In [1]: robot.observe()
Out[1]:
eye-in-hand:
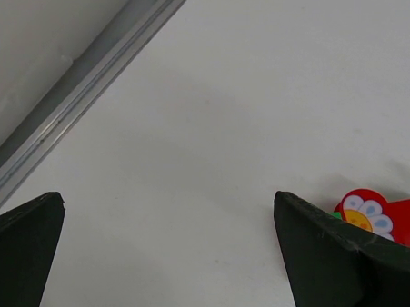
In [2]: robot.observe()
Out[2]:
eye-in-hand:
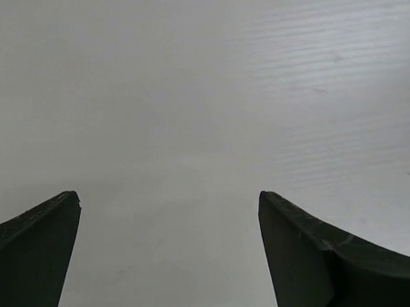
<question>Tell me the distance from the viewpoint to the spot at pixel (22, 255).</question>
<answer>3.7 inches</answer>
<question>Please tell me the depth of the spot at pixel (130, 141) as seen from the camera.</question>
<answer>9.9 inches</answer>
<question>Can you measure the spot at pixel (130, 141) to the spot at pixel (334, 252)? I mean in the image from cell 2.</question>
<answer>7.5 inches</answer>
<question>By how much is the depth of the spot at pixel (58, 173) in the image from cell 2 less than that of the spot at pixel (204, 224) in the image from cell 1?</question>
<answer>2.8 inches</answer>
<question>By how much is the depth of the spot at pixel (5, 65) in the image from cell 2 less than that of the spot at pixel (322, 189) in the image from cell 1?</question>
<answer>3.7 inches</answer>
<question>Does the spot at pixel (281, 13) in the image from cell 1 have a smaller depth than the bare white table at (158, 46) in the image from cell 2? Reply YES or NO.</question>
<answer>NO</answer>
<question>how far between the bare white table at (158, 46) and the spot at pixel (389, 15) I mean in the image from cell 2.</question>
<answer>5.9 inches</answer>
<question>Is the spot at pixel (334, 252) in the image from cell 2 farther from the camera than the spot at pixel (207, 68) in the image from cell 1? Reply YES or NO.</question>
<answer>NO</answer>
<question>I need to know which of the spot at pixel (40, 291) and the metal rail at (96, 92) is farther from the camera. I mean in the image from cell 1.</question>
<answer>The metal rail at (96, 92)</answer>
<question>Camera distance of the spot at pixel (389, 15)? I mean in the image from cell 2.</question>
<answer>9.2 inches</answer>
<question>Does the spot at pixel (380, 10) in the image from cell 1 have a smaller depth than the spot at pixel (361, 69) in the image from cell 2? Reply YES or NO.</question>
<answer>NO</answer>
